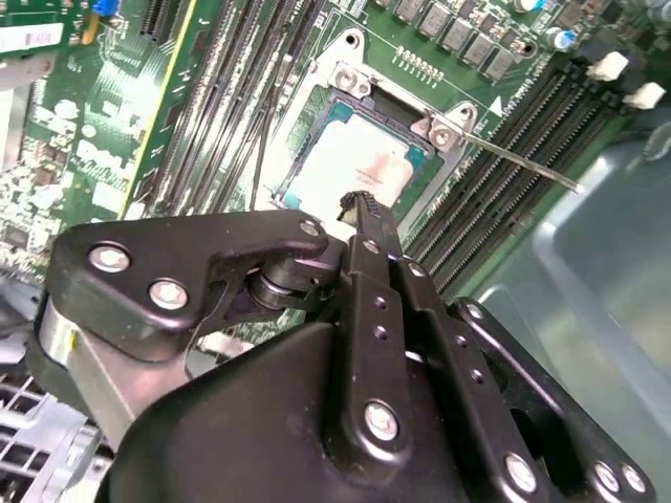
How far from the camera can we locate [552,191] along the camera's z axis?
19.4 cm

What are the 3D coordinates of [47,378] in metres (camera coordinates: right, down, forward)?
(-0.056, 0.026, 0.080)

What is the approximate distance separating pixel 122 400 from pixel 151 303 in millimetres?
15

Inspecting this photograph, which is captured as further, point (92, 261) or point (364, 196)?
point (364, 196)

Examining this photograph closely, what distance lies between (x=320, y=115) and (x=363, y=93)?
0.020 m

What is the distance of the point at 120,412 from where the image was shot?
64mm

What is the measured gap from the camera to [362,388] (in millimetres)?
69

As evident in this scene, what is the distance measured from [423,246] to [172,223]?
14.3cm

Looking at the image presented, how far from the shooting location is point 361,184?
18.5 cm

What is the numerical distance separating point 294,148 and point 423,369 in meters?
0.120

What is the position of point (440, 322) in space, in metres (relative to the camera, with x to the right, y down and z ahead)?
(0.026, 0.018, 0.100)

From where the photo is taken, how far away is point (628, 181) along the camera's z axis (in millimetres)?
171

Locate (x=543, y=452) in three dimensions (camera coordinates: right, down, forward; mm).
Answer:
(48, 47, 95)

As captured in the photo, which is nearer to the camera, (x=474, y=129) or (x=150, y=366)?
(x=150, y=366)

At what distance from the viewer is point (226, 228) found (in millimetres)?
97

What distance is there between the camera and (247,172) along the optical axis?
18.9 centimetres

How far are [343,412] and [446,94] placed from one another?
0.487 feet

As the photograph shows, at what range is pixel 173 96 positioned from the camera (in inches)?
6.05

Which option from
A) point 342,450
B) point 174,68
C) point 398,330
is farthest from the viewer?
point 174,68

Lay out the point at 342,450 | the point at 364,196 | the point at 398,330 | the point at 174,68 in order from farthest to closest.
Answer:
the point at 364,196 > the point at 174,68 > the point at 398,330 > the point at 342,450

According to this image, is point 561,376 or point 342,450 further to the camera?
point 561,376

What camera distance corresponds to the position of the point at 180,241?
0.085 meters

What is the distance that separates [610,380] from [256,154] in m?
0.161
